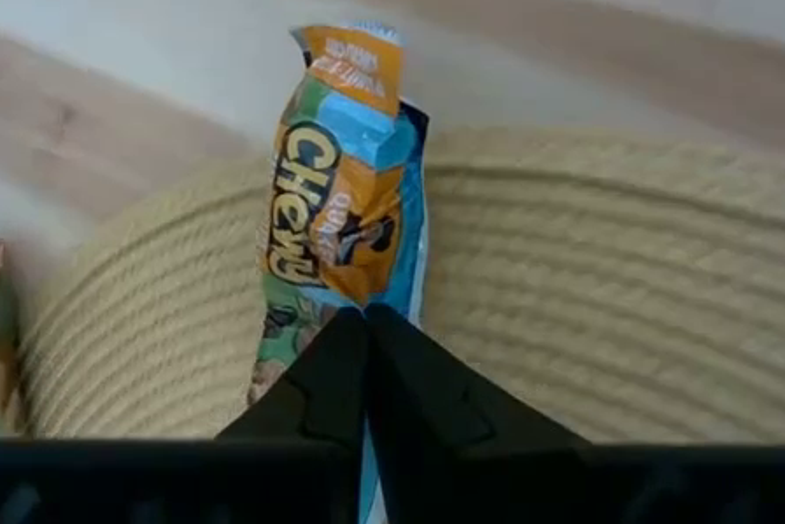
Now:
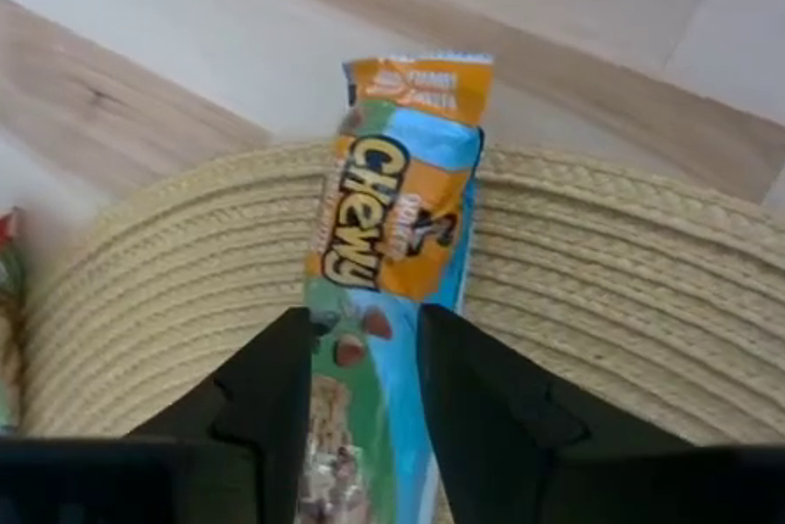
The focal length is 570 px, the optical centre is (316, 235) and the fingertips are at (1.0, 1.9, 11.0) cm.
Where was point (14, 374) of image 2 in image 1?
[17, 415]
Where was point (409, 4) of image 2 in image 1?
out of view
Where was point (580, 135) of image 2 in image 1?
[589, 102]
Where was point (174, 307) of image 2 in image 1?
[171, 336]
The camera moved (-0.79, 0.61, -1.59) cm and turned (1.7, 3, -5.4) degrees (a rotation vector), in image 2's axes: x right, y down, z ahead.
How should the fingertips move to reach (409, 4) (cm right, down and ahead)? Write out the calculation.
Match in image 1: out of view, so can't triangulate
Estimated depth ≈ 13.0 cm
Right of the camera = (x − centre x) × depth / focal length = (409 − 316) × 13.0 / 570 = 2.1 cm
Down from the camera = (y − centre y) × depth / focal length = (4 − 235) × 13.0 / 570 = -5.3 cm
Offset = (right, down, depth) − fingertips = (2.1, -5.3, 13.0) − (1.0, 1.9, 11.0) = (1.1, -7.2, 2.0) cm
Between the fingers? no
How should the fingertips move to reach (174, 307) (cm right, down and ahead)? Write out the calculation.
Match in image 1: (171, 336)
Lens distortion: small
Corrected for the turn = (171, 336) rotated by (-1.7, -3, 5.4) degrees = (128, 339)
Shift in x = 128 − 174 = -46 px
Pixels from centre = 128 − 316 = -188 px
Depth = (focal length × move right − pixels from centre × move ahead) / shift = (570 × (-0.79) − (-188) × (-1.59)) / (-46) = (-450.3 − 298.92) / (-46) = -749.22 / (-46) = 16.3 cm
Right of the camera = (x − centre x) × depth / focal length = (174 − 316) × 16.3 / 570 = -4.1 cm
Down from the camera = (y − centre y) × depth / focal length = (307 − 235) × 16.3 / 570 = 2.1 cm
Offset = (right, down, depth) − fingertips = (-4.1, 2.1, 16.3) − (1.0, 1.9, 11.0) = (-5.1, 0.2, 5.3) cm
Between the fingers? no
